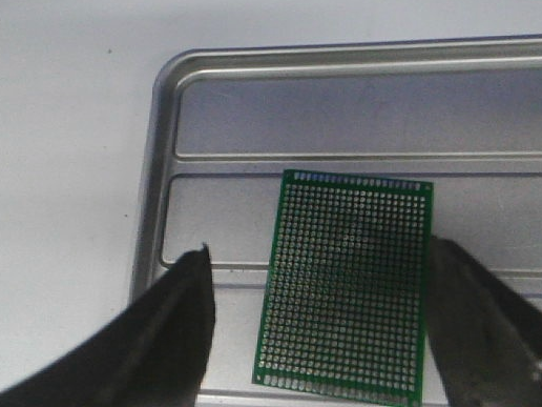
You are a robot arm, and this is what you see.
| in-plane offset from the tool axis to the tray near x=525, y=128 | right 82 mm; up 4 mm |
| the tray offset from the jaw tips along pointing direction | 97 mm |
